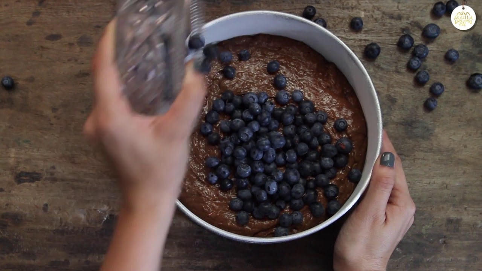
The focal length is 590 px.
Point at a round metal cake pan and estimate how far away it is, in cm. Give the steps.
Position in the image: (331, 55)
Endpoints: (289, 14), (331, 223)
Span in the image = sqrt((331 - 289)^2 + (223 - 14)^2) = 213 px
Physical span ≈ 22.0 cm
Distance = focal length * physical span / span in the image = 590 * 22.0 / 213 = 60.9 cm
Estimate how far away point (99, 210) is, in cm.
67.0
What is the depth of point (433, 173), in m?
0.685
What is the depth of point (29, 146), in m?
0.683
